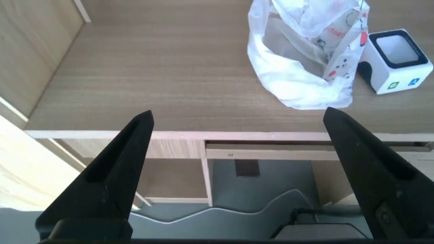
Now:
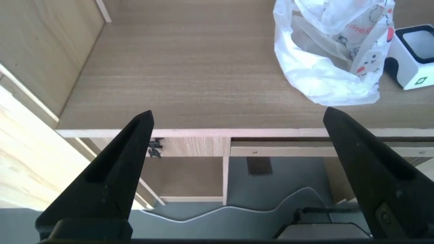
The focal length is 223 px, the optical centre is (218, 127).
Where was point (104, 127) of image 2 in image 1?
[76, 128]
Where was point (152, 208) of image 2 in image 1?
[138, 209]
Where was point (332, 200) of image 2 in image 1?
[318, 203]
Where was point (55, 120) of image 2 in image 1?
[24, 121]
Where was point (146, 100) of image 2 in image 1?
[119, 102]
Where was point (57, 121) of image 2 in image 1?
[26, 122]
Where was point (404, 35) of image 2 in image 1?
[378, 40]
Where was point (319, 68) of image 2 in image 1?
[289, 72]
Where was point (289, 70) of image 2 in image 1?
[262, 73]
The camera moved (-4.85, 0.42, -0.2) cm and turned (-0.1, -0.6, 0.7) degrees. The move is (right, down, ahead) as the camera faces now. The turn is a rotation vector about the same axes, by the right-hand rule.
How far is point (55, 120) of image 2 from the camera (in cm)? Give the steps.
In image 1: (24, 121)
Lens distortion: small
Without the rotation = (24, 121) rotated by (0.1, 0.6, -0.7) degrees = (28, 123)
Parallax in x = 28 - 55 = -27 px
Pixels from centre = 28 - 218 = -190 px
Depth = (focal length * move right - pixels from centre * move ahead) / parallax = (223 * (-4.85) - (-190) * (-0.2)) / (-27) = (-1081.55 - 38) / (-27) = -1119.55 / (-27) = 41.5 cm
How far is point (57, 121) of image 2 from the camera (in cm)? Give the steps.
In image 1: (26, 122)
Lens distortion: small
Without the rotation = (26, 122) rotated by (0.1, 0.6, -0.7) degrees = (30, 124)
Parallax in x = 30 - 57 = -27 px
Pixels from centre = 30 - 218 = -188 px
Depth = (focal length * move right - pixels from centre * move ahead) / parallax = (223 * (-4.85) - (-188) * (-0.2)) / (-27) = (-1081.55 - 37.6) / (-27) = -1119.15 / (-27) = 41.5 cm
